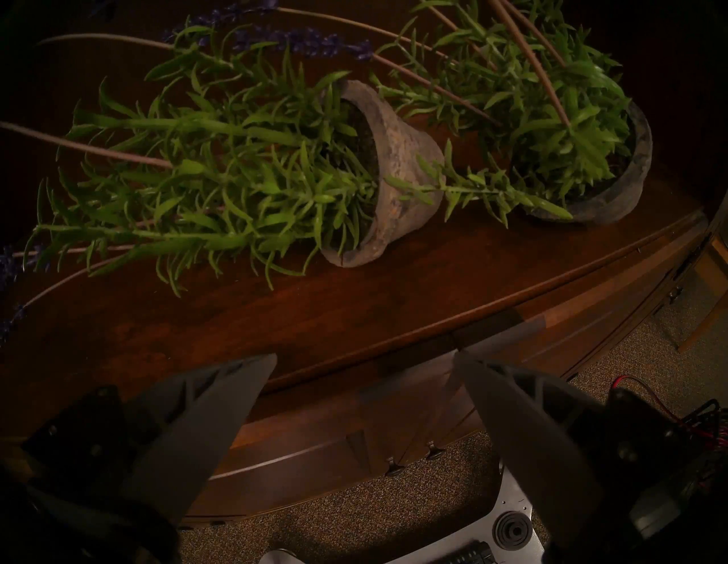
For the surface at 277,192 versus the surface at 426,177, the deeper object is the surface at 426,177.
Along the viewing axis, the surface at 103,297 lies beyond the surface at 295,145 by 6.2 cm.
Comparing the surface at 336,394 and the surface at 293,192, the more distant object is the surface at 336,394.
The surface at 427,149 appears at a camera distance of 14.4 cm.
